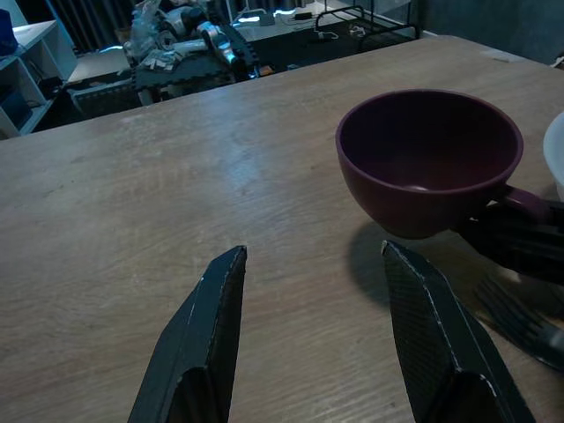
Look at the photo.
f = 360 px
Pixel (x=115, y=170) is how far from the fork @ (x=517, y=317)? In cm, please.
35.5
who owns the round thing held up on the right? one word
Unknown
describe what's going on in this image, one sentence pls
A wrist camera view looks past two dark gripper fingers at a wooden table, where a dark maroon cup is held above the surface on the right by what looks like another gripper.
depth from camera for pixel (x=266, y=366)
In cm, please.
18.7
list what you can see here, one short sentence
A wooden table, a maroon cup, a fork, part of a white round object, dark gripper fingers, and a robot arm and shelf in the background.
